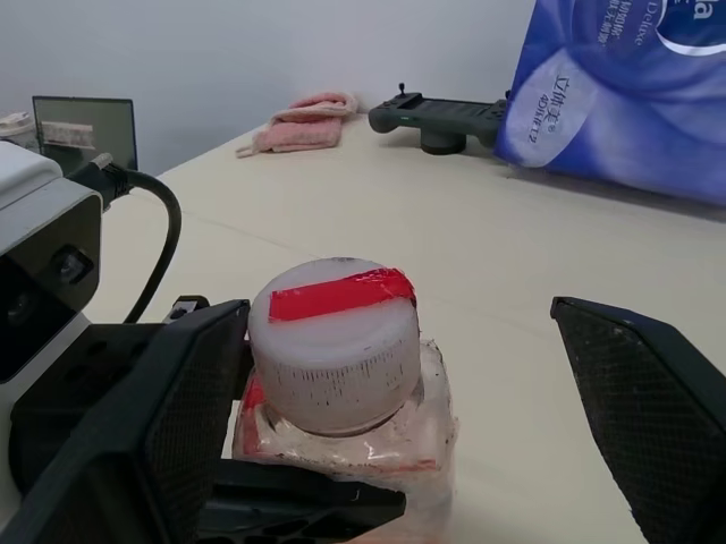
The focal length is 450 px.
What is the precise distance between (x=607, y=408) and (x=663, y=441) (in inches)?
0.57

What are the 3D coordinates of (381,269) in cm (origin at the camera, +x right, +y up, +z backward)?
(0.6, 0.1, -10.5)

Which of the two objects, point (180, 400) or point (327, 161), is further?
point (327, 161)

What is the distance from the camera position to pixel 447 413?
0.116 metres

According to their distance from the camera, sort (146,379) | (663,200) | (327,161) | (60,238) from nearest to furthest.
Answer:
(146,379)
(60,238)
(663,200)
(327,161)

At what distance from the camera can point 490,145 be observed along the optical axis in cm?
54.1

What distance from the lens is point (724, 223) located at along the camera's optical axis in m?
0.410

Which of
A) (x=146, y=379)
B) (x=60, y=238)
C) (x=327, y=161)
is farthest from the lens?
(x=327, y=161)

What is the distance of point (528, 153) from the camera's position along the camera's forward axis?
1.604 ft

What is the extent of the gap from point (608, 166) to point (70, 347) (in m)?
0.476

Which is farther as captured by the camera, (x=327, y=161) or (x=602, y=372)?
(x=327, y=161)

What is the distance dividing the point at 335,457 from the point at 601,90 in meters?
0.464

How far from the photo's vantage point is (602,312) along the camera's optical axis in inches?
3.36

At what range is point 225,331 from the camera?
0.275 ft

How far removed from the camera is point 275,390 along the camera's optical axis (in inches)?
3.84

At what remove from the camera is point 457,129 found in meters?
0.571

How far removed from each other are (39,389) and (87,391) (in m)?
0.012

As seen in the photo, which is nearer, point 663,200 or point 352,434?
point 352,434

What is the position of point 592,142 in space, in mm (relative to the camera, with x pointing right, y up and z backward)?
(236, 130, -445)

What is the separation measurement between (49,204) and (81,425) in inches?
2.36

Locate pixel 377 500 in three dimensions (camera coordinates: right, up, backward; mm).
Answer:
(5, -54, -104)

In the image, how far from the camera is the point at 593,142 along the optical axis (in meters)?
0.444

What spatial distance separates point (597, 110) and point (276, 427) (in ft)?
1.510
